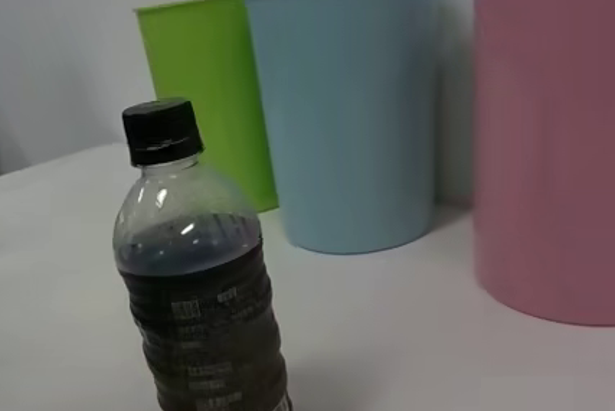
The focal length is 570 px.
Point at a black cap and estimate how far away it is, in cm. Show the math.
Location: (166, 129)
Edge pixels: (126, 139), (197, 123)
Size in pixels = sqrt((197 - 126)^2 + (139 - 123)^2) = 73 px
True size: about 3.0 cm
Depth = focal length * true size / size in pixels = 570 * 3.0 / 73 = 23.4 cm
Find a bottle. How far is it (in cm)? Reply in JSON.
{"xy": [190, 260], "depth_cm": 23.7}
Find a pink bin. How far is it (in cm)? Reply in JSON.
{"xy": [548, 39], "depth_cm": 30.5}
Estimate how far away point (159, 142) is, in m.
0.23
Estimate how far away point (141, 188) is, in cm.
24.2
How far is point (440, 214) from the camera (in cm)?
57.0
